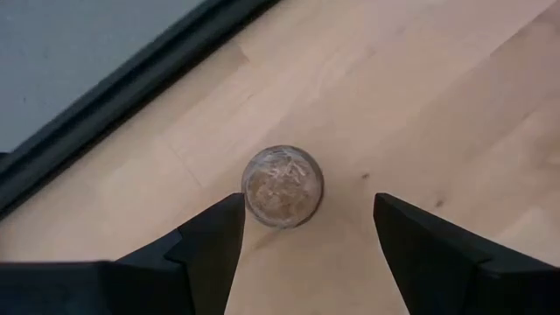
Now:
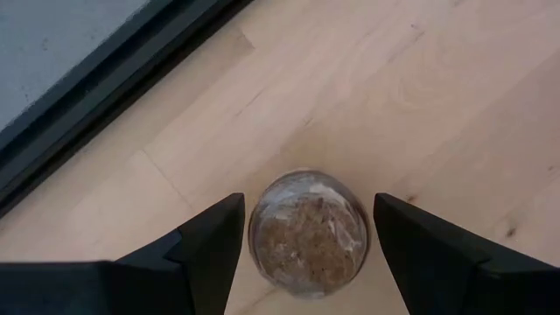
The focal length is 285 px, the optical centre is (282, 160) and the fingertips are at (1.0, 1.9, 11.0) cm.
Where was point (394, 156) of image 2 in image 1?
[352, 143]
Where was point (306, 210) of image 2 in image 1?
[280, 165]
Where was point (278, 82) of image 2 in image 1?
[266, 86]
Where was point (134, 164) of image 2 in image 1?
[153, 146]
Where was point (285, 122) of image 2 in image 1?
[271, 116]
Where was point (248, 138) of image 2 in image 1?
[242, 128]
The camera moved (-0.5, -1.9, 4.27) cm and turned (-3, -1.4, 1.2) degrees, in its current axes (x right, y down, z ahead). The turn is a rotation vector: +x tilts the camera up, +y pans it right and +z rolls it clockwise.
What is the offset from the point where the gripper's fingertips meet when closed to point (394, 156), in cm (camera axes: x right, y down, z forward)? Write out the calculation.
Match in image 1: (352, 143)
Lens distortion: small
With the camera's turn undone = (352, 143) rotated by (3, 1.4, -1.2) degrees = (359, 126)
Shift in x = 359 - 394 = -35 px
Pixels from centre = 359 - 282 = 77 px
Depth = (focal length · move right - pixels from centre · move ahead) / shift = (285 · (-0.5) - 77 · 4.27) / (-35) = (-142.5 - 328.79) / (-35) = -471.29 / (-35) = 13.5 cm
Right of the camera = (x - centre x) · depth / focal length = (394 - 282) · 13.5 / 285 = 5.3 cm
Down from the camera = (y - centre y) · depth / focal length = (156 - 160) · 13.5 / 285 = -0.2 cm
Offset = (right, down, depth) - fingertips = (5.3, -0.2, 13.5) - (1.0, 1.9, 11.0) = (4.3, -2.1, 2.5) cm
Between the fingers? no
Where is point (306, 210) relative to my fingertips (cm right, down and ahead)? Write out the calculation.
Match in image 1: (280, 165)
Lens distortion: small
With the camera's turn undone = (280, 165) rotated by (3, 1.4, -1.2) degrees = (287, 150)
Shift in y = 150 - 210 = -60 px
Pixels from centre = 150 - 160 = -10 px
Depth = (focal length · move down - pixels from centre · move ahead) / shift = (285 · (-1.9) - (-10) · 4.27) / (-60) = (-541.5 - (-42.7)) / (-60) = -498.8 / (-60) = 8.3 cm
Right of the camera = (x - centre x) · depth / focal length = (306 - 282) · 8.3 / 285 = 0.7 cm
Down from the camera = (y - centre y) · depth / focal length = (210 - 160) · 8.3 / 285 = 1.5 cm
Offset = (right, down, depth) - fingertips = (0.7, 1.5, 8.3) - (1.0, 1.9, 11.0) = (-0.3, -0.4, -2.7) cm
Between the fingers? maybe
